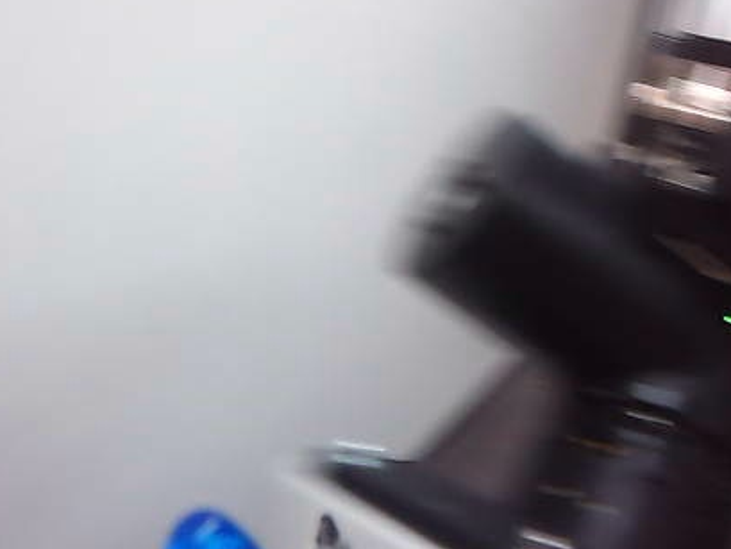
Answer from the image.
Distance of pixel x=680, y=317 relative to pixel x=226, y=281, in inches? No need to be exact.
The vector from pixel x=226, y=281 to pixel x=680, y=317 has a length of 32 inches.

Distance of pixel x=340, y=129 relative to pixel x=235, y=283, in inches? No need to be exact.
The vector from pixel x=235, y=283 to pixel x=340, y=129 has a length of 10 inches.

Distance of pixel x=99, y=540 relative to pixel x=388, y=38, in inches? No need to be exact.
The vector from pixel x=388, y=38 to pixel x=99, y=540 has a length of 30 inches.

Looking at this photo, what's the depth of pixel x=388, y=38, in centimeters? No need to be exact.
Measured from the camera, pixel x=388, y=38 is 113 centimeters away.

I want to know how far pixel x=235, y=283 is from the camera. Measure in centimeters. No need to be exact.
Measured from the camera, pixel x=235, y=283 is 102 centimeters away.

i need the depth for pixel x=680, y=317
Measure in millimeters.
The distance between the lens and pixel x=680, y=317 is 228 millimeters.

